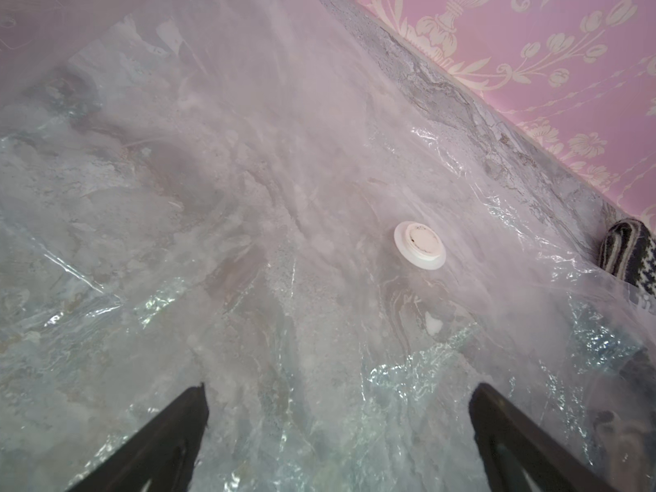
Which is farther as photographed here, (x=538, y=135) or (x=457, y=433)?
(x=538, y=135)

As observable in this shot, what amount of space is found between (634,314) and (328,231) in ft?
1.186

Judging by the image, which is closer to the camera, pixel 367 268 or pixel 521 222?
pixel 367 268

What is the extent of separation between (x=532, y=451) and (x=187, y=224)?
232 mm

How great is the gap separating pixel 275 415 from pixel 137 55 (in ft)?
1.001

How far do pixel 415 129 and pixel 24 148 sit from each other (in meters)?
0.352

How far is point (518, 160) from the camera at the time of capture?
37.7cm

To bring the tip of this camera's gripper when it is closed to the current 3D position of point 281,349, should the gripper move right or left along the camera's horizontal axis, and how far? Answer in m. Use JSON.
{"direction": "left", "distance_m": 0.041}

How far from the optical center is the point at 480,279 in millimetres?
298

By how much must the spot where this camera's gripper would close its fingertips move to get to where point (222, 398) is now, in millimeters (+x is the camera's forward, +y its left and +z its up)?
(102, 78, -51)

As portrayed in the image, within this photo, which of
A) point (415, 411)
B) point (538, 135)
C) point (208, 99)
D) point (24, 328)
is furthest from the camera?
point (538, 135)

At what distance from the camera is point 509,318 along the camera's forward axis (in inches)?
11.63

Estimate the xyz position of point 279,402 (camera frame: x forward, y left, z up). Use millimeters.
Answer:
(208, 36, -109)

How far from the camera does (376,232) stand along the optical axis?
0.898 feet

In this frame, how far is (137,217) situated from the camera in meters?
0.213

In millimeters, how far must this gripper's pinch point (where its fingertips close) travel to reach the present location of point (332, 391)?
139

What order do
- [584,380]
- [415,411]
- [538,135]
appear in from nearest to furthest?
1. [415,411]
2. [584,380]
3. [538,135]

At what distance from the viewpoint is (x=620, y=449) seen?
251 millimetres

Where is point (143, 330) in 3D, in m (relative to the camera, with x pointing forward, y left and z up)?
(0.195, 0.126, -0.054)

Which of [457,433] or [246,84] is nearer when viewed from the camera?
[457,433]

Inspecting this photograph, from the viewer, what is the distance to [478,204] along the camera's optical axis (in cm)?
32.9

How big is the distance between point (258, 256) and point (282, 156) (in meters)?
0.095

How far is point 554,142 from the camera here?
1.348 ft

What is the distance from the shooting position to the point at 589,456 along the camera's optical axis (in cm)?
27.6

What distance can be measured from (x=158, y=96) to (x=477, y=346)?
1.210ft

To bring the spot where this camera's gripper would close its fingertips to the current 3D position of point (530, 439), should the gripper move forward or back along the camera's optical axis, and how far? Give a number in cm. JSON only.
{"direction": "back", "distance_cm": 2.9}

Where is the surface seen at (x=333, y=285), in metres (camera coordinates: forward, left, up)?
(0.245, -0.005, -0.032)
